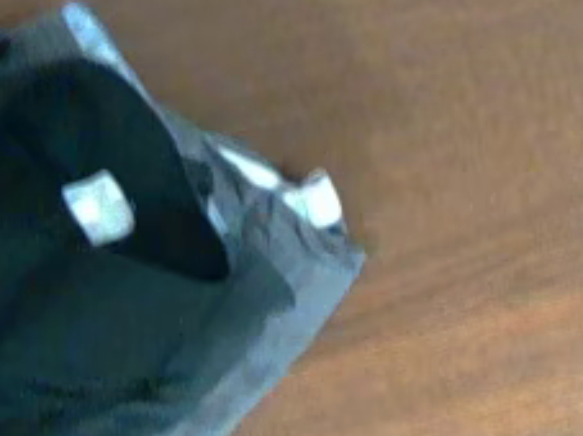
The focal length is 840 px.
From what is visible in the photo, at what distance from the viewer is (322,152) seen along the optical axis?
1.714 feet

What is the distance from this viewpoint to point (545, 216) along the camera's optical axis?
0.482 meters

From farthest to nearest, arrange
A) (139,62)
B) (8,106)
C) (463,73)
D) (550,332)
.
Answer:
1. (139,62)
2. (463,73)
3. (550,332)
4. (8,106)

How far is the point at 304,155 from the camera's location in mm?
525

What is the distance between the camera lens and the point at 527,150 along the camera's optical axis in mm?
494

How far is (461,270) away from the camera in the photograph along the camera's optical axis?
48.7cm

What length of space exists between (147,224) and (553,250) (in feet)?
0.761

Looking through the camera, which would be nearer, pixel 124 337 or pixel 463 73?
pixel 124 337

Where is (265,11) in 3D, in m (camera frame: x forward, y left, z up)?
(0.553, 0.014, 0.132)

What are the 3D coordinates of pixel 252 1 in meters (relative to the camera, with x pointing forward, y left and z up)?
(0.557, 0.023, 0.140)

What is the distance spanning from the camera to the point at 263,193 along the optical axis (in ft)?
1.566

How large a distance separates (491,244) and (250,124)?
0.169 m

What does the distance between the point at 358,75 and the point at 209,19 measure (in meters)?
0.107

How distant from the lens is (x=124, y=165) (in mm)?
417

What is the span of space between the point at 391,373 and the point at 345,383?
0.092ft

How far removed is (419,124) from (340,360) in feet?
0.499

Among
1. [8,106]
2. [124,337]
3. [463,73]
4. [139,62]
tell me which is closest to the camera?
[124,337]

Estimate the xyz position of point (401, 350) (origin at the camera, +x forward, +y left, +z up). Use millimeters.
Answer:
(484, -66, -78)

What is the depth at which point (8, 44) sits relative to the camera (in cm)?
48.0

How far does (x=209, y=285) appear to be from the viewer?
37.6 centimetres

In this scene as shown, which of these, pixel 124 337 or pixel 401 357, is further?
pixel 401 357

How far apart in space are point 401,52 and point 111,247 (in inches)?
8.98

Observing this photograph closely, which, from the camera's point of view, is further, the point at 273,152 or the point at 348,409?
the point at 273,152
